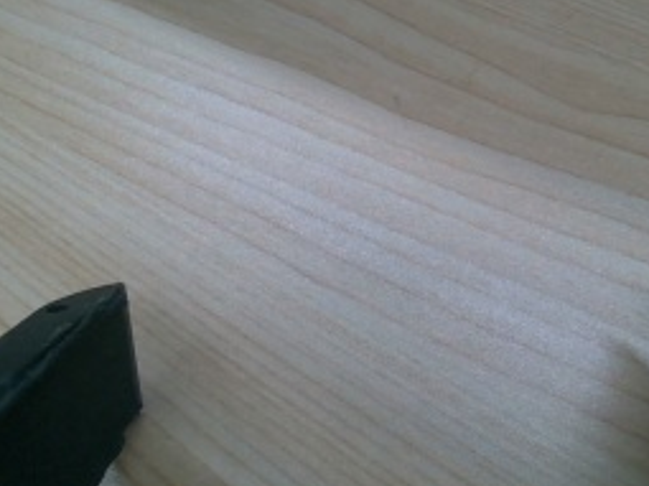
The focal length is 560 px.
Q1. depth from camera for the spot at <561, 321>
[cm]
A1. That's 10 centimetres.

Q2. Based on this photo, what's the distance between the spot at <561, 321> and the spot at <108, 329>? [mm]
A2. That's roughly 78 millimetres.

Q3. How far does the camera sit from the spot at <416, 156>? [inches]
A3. Maybe 5 inches.

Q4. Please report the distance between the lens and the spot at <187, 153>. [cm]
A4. 12 centimetres, roughly.

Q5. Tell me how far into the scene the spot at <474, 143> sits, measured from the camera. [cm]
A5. It's about 12 centimetres away.

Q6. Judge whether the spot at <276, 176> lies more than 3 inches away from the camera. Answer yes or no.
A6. Yes.

